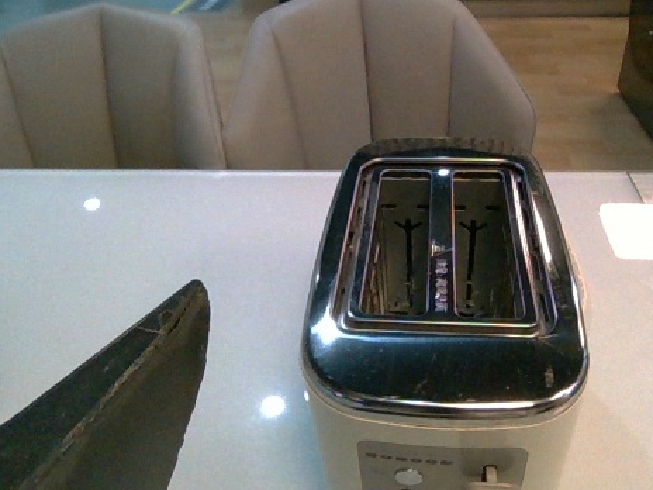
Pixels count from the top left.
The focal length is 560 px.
lateral delta fingertips to the toaster
Measure in cm. Use signs: + is right. Answer: 1.9
how far ahead along the gripper direction is the toaster
Measure in cm. Answer: 12.0
